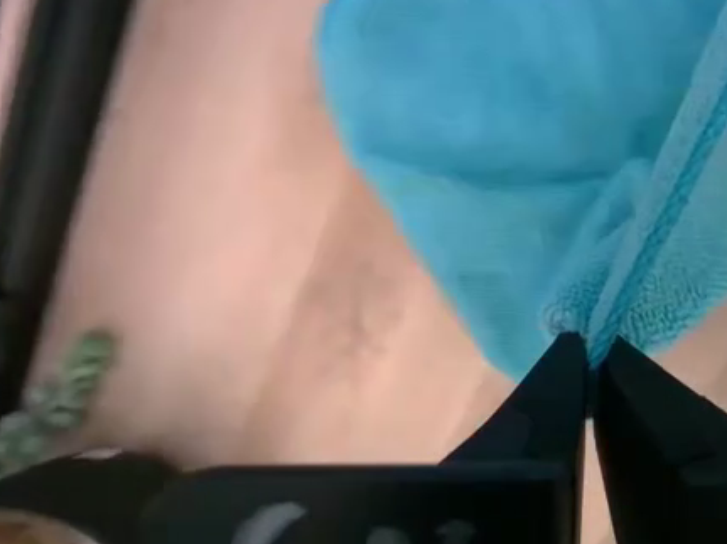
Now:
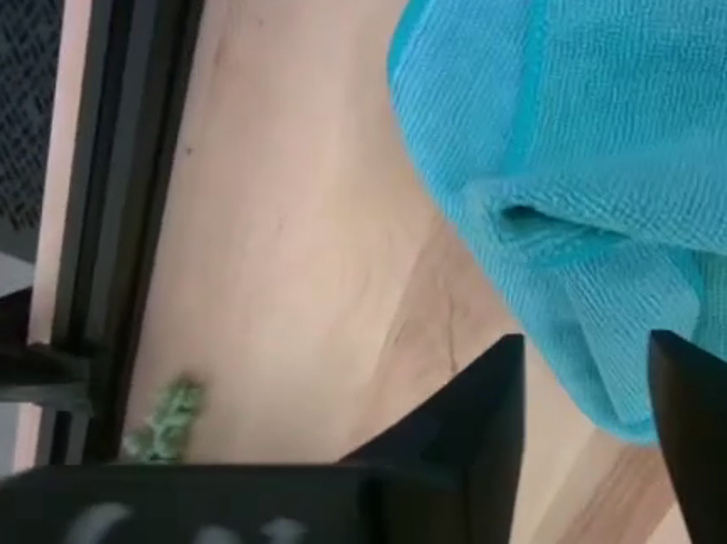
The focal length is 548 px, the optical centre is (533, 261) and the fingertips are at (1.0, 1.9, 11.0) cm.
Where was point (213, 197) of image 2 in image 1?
[139, 160]
